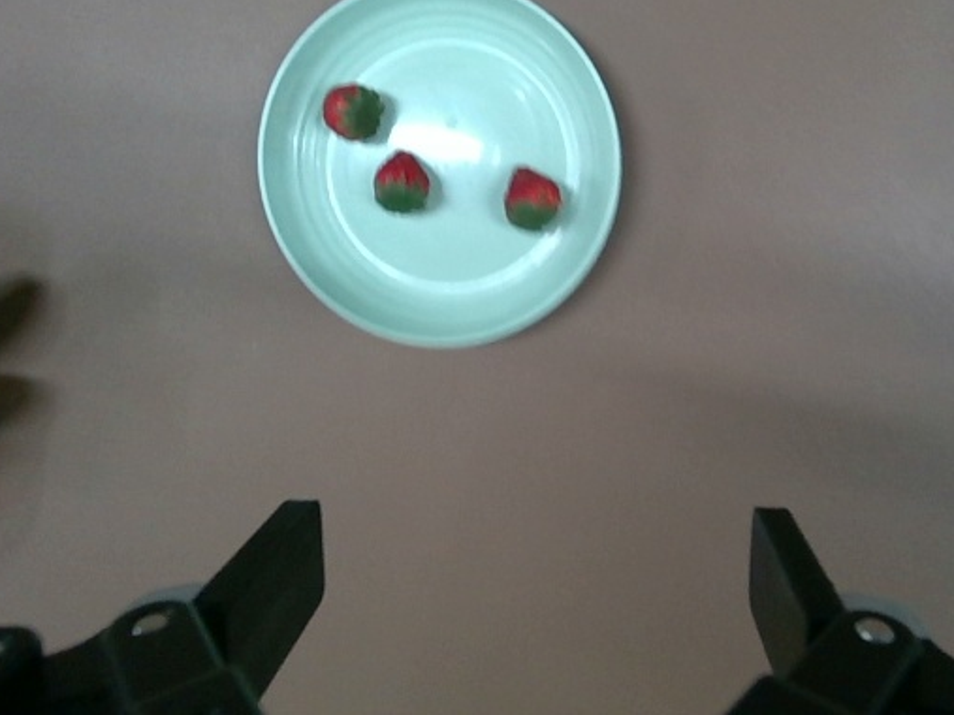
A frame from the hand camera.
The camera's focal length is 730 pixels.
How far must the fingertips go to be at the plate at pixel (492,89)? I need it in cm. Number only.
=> 29.7
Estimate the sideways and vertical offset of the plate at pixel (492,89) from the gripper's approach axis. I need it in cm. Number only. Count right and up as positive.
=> [-4.1, 14.2]
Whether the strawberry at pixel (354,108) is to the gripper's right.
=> no
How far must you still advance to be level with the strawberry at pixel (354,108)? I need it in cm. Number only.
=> 23.5
